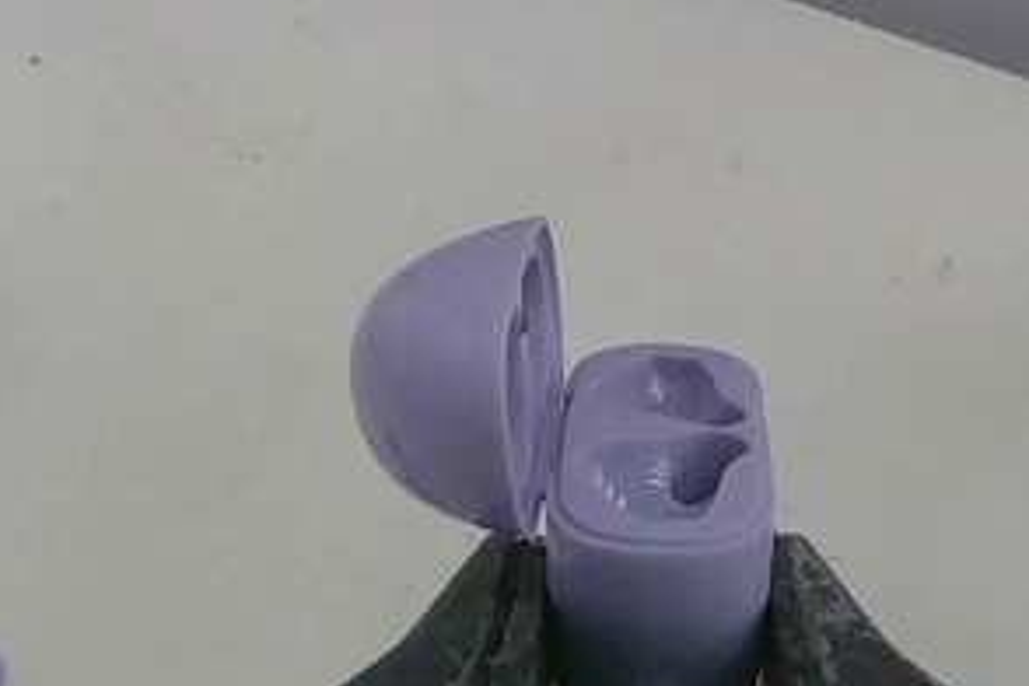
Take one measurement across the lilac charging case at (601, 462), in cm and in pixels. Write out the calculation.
True size ≈ 4.7 cm
Edges: (440, 249), (755, 665)
Apparent size = √((755 − 440)² + (665 − 249)²) = 522 px
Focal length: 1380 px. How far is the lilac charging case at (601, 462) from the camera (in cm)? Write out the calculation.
Depth = focal length × true size / apparent size = 1380 × 4.7 / 522 = 12.4 cm
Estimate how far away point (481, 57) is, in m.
0.585
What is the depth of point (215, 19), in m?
0.566
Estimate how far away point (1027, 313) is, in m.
0.511
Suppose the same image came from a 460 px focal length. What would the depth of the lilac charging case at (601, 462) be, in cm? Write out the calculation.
Depth = focal length × true size / apparent size = 460 × 4.7 / 522 = 4.1 cm
